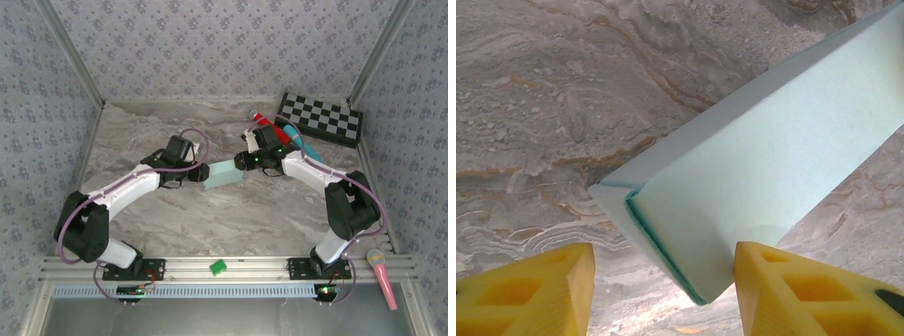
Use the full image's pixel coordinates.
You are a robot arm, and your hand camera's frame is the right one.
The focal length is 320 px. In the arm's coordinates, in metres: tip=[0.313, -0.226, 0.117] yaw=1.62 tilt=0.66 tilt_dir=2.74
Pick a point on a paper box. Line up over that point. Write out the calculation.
Paper box: at (776, 149)
Going straight down, the gripper lands at: (659, 259)
Gap right in the picture ≈ 0.042 m
Gap up in the picture ≈ 0.034 m
Picture right, in the arm's axes = (cos(yaw), sin(yaw)) = (cos(1.62), sin(1.62)) = (-0.049, 0.999)
Picture up, in the arm's axes = (-sin(yaw), cos(yaw)) = (-0.999, -0.049)
Move = gap right · picture right + gap up · picture up = 0.042 · (-0.049, 0.999) + 0.034 · (-0.999, -0.049) = (-0.036, 0.040) m
Target = tip + move = (0.313, -0.226) + (-0.036, 0.040) = (0.277, -0.186) m
Length of the move = √((-0.036)² + 0.040²) = 0.054 m
Lined up already (within 0.02 m)? 0.054 ≥ 0.02, so no
